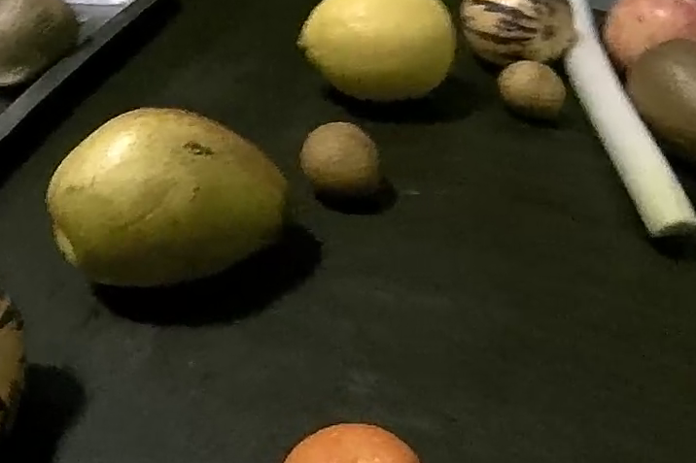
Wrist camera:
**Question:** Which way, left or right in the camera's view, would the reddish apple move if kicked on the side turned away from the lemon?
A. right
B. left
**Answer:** B

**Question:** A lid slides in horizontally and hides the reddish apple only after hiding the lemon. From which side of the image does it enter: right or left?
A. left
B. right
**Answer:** A

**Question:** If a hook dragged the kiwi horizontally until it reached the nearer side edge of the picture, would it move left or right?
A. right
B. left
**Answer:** B

